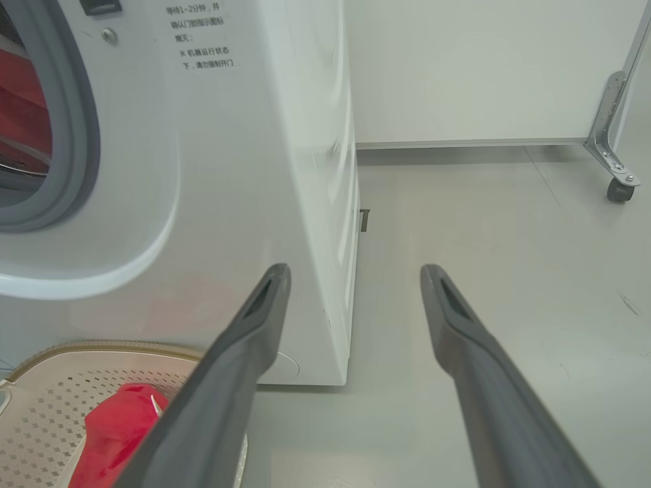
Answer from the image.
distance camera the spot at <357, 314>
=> around 56.6 centimeters
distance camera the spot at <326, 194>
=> around 34.2 centimeters
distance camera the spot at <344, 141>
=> around 51.3 centimeters
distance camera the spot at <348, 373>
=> around 48.3 centimeters
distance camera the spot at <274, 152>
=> around 22.4 centimeters
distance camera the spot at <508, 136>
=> around 79.9 centimeters
